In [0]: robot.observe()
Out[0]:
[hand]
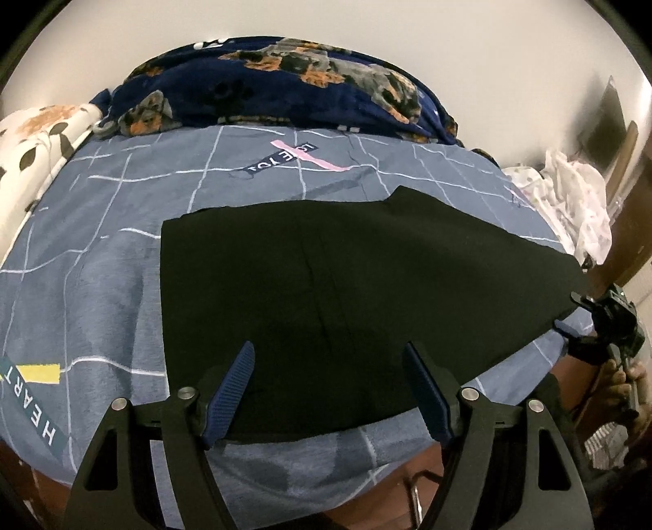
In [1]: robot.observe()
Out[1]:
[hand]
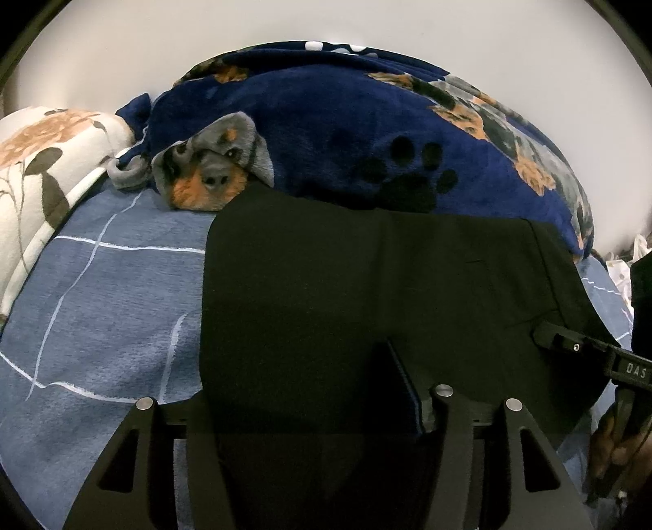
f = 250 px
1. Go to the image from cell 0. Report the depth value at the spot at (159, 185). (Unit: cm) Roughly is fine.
24
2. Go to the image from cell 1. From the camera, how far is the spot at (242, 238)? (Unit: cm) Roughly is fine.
12
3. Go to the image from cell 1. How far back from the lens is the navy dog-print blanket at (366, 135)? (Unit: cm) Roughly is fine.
16
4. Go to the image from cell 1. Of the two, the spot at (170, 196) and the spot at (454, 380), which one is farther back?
spot at (170, 196)
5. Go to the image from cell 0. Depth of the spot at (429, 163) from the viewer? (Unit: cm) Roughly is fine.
43
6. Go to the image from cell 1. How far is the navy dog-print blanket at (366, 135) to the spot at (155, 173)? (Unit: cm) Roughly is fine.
18
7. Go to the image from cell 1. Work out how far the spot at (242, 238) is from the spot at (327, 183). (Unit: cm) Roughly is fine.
9
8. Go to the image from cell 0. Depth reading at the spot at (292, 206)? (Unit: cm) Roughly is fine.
21
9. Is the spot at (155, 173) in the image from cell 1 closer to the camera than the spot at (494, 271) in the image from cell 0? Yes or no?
Yes
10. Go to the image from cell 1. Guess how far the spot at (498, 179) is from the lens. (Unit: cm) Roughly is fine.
18
